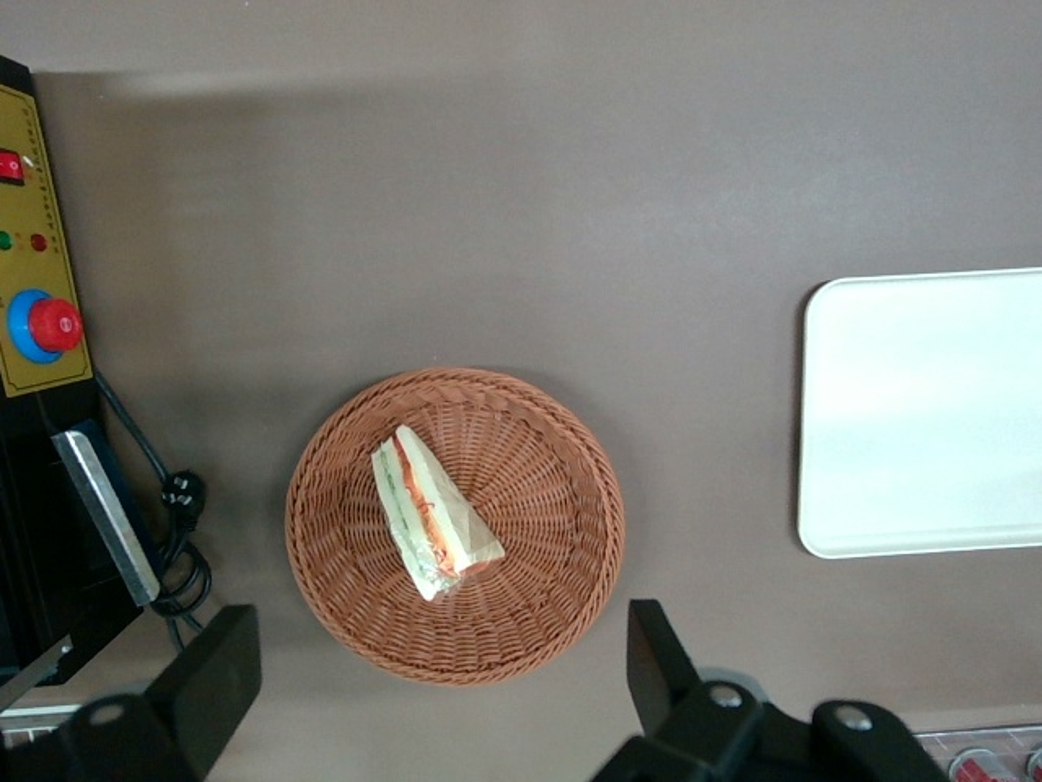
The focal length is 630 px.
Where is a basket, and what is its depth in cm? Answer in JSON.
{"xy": [538, 489], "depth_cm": 58.2}
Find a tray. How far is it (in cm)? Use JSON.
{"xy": [928, 424], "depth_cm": 58.4}
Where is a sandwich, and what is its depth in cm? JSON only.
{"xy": [432, 514], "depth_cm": 49.8}
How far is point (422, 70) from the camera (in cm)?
52.3
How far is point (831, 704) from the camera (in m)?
0.102
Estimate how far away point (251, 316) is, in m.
0.561
